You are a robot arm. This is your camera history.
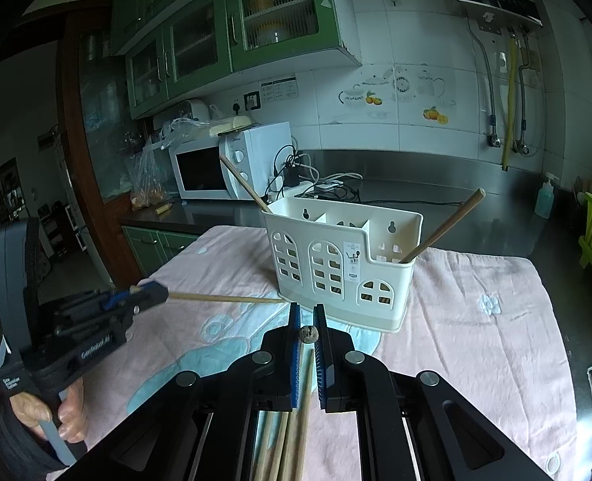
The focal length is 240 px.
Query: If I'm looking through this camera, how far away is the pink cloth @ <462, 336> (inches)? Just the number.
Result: 9.6
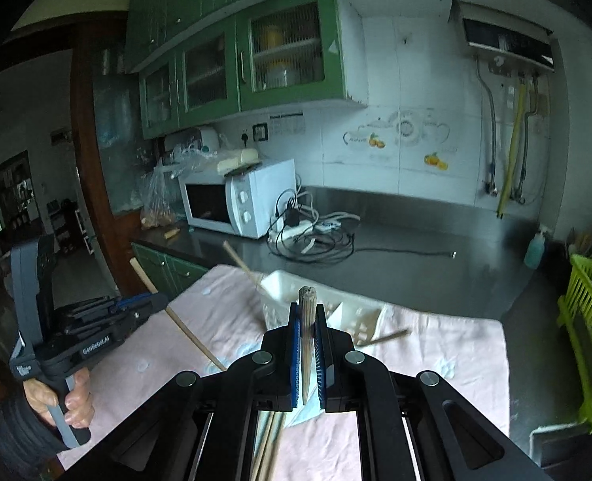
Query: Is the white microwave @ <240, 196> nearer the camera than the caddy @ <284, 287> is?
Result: No.
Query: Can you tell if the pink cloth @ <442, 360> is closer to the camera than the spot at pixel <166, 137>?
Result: Yes.
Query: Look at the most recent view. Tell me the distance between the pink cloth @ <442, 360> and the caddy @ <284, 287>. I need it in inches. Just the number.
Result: 12.9
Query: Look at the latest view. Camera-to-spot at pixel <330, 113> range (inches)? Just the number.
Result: 35.5
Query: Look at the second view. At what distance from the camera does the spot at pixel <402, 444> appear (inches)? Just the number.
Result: 1.5
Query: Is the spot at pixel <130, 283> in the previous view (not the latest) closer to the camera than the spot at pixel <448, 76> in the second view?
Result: No.
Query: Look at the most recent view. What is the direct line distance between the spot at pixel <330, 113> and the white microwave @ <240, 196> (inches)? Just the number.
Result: 19.7
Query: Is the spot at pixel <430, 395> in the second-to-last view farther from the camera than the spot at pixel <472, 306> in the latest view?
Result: No.
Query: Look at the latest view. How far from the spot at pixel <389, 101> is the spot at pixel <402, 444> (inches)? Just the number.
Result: 38.9
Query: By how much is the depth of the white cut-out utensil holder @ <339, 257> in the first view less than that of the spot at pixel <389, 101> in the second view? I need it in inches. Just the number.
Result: 19.8
